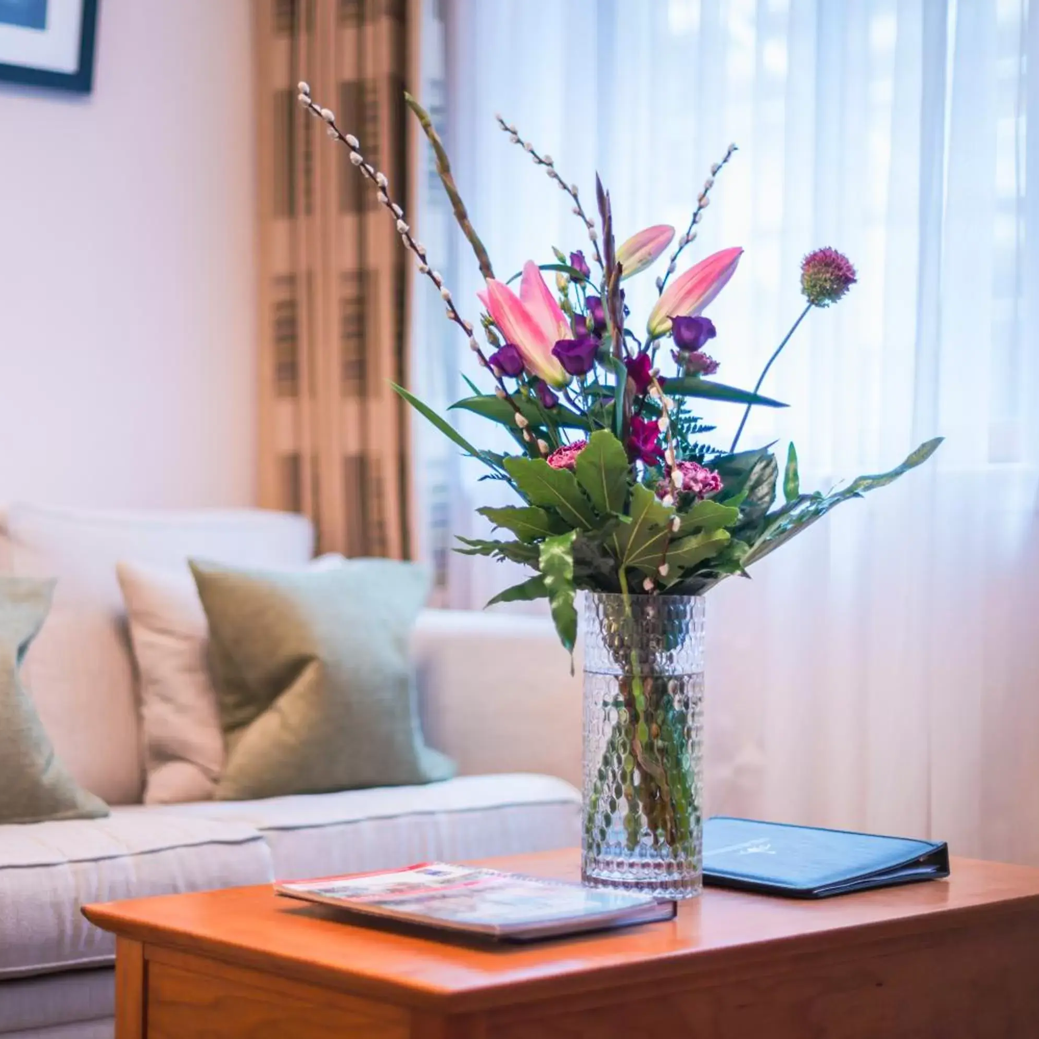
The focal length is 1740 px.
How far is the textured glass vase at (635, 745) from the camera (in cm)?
170.9
